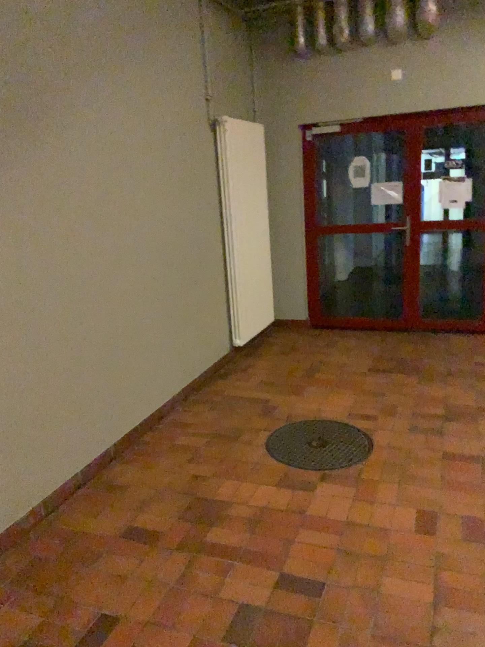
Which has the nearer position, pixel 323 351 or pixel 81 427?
pixel 81 427

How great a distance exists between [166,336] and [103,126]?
152cm

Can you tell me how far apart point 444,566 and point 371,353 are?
2.72 m

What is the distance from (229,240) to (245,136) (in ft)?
3.29

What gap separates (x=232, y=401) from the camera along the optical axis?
404 cm

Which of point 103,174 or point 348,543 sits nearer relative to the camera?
point 348,543

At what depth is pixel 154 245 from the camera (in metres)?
3.75

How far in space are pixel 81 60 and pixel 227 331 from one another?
2.58 meters

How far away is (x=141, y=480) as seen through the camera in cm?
302

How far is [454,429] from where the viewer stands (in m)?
3.38

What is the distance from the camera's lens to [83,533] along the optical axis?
8.49ft

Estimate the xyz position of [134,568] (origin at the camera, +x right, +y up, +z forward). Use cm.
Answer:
(-47, -109, 233)

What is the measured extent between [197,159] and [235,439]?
7.48ft

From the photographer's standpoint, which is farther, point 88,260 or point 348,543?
point 88,260

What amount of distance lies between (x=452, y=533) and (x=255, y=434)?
1.40 meters

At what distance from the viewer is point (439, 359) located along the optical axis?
4613 mm

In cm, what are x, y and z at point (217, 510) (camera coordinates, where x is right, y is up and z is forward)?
(-12, -98, 271)

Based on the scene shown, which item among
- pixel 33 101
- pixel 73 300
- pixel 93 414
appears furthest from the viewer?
pixel 93 414

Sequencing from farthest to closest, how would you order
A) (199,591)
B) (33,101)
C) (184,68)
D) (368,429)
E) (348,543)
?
(184,68) → (368,429) → (33,101) → (348,543) → (199,591)

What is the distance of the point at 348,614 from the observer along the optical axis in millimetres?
2004

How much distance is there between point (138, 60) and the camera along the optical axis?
137 inches

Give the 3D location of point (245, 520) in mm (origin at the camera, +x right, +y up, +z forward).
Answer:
(18, -992, 2609)

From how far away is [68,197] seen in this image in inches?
114
